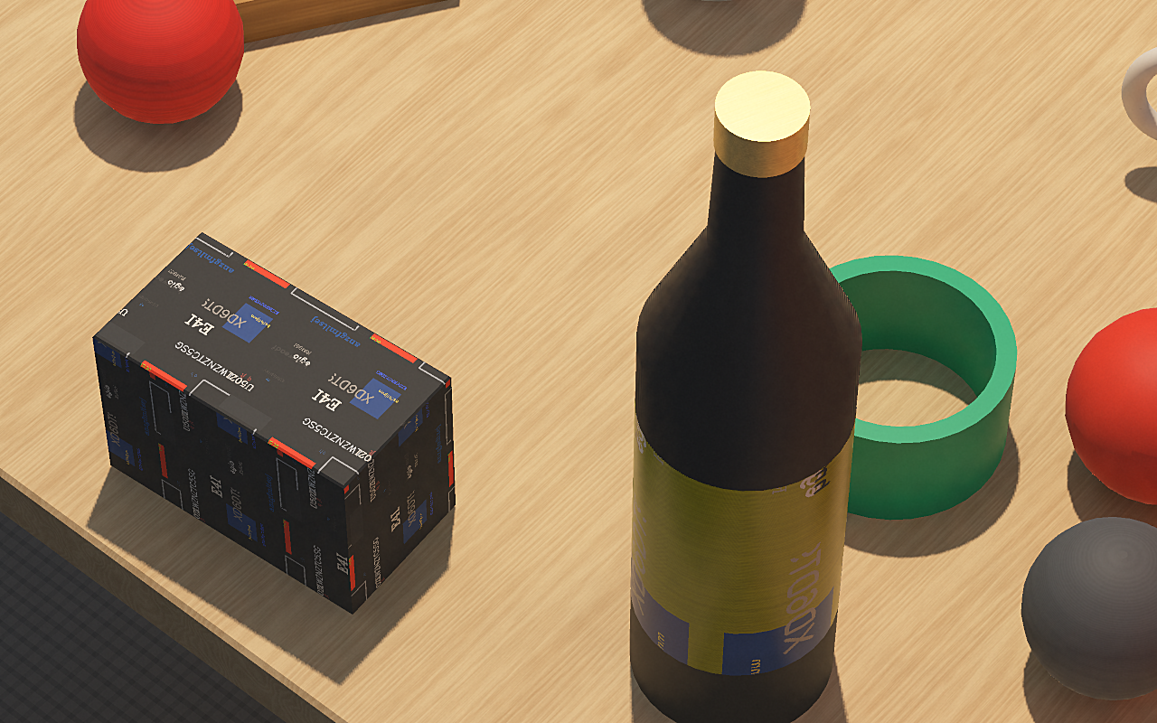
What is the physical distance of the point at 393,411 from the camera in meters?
1.487

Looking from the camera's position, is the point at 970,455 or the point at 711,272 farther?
the point at 970,455

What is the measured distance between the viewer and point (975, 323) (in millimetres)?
1568

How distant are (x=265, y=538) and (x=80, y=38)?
0.813ft

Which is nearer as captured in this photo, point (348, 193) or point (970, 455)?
point (970, 455)

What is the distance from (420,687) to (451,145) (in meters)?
0.268

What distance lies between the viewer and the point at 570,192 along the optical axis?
165.9cm

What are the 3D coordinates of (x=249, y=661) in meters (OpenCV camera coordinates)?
(-0.122, 0.111, 1.518)

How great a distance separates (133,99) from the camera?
1647 millimetres

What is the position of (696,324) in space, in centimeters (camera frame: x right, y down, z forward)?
(3.9, -1.2, 134.0)

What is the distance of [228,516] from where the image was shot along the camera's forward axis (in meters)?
1.537

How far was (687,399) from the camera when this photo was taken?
1352 mm

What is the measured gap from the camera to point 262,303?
1519mm

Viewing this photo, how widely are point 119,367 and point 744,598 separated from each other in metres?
0.256

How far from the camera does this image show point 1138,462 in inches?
59.80

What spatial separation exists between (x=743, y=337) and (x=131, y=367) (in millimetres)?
278

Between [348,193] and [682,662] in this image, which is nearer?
[682,662]
